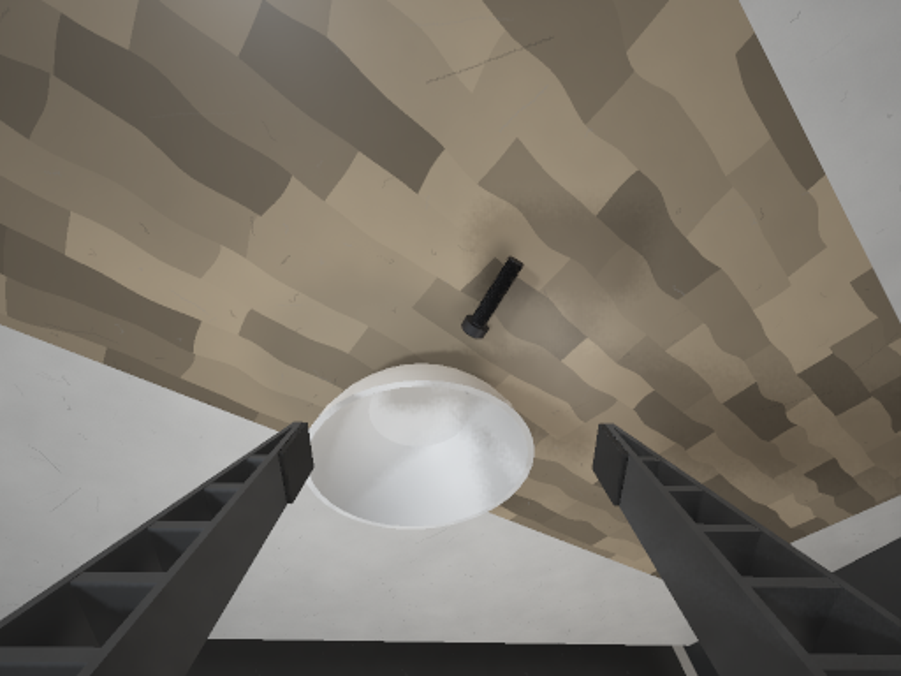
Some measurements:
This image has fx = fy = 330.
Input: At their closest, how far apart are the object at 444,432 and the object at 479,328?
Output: 0.016 metres
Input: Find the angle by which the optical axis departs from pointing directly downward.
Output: 33°
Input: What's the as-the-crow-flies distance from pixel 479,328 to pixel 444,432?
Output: 0.078 metres
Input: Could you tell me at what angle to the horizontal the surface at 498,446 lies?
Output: 59°
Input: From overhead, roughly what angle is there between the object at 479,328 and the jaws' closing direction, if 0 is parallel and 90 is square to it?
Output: 62°
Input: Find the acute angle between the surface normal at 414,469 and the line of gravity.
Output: 48°
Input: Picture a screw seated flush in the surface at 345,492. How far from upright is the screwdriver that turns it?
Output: 72°
